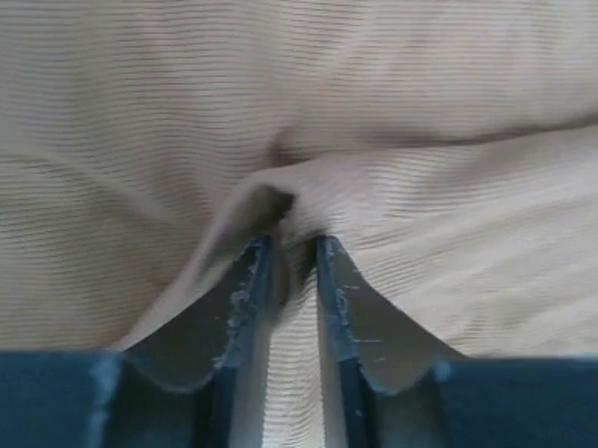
The estimated depth of the point at 39,203 from the camera is 6.0 inches.
Between the point at 412,137 and the point at 36,185, the one lying at greater depth is the point at 412,137.
The cloth at 310,37 is at a depth of 6.1 inches.
